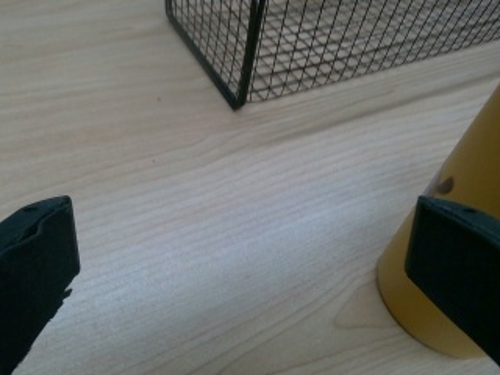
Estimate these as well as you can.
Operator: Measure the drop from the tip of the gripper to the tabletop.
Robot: 62 millimeters
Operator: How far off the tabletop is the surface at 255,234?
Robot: 0 millimeters
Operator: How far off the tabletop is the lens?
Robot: 157 millimeters
